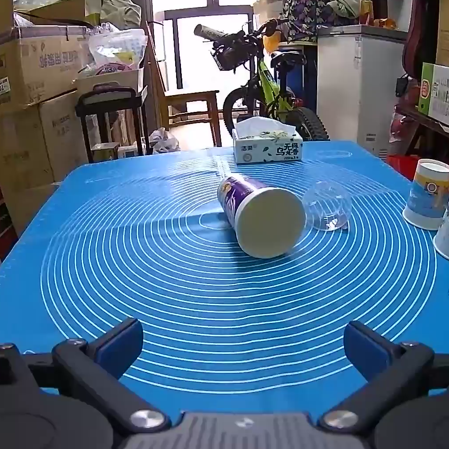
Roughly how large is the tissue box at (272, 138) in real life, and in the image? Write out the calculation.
Physical size ≈ 13.3 cm
Edge pixels: (234, 141), (301, 137)
Size in pixels = √((301 - 234)² + (141 - 137)²) = 67 px
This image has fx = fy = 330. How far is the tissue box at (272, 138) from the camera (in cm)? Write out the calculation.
Distance = focal length · physical size / size in pixels = 330 · 13.3 / 67 = 65.5 cm
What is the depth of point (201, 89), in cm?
190.7
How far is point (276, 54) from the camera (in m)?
1.077
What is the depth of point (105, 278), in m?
0.355
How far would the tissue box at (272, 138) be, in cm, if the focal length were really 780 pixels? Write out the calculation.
Distance = focal length · physical size / size in pixels = 780 · 13.3 / 67 = 154.8 cm
